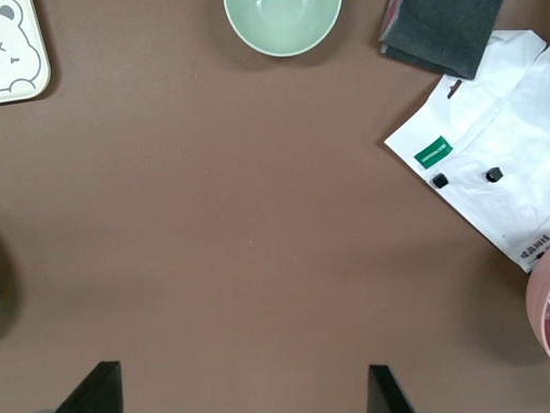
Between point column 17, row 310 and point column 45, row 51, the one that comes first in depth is point column 45, row 51.
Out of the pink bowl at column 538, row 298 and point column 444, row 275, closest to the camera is the pink bowl at column 538, row 298.
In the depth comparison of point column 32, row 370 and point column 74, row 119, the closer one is point column 74, row 119.
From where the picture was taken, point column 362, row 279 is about 22 in away.
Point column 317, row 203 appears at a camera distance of 21 in.
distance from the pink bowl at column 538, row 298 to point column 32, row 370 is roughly 26 in
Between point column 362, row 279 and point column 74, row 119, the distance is 16 in.
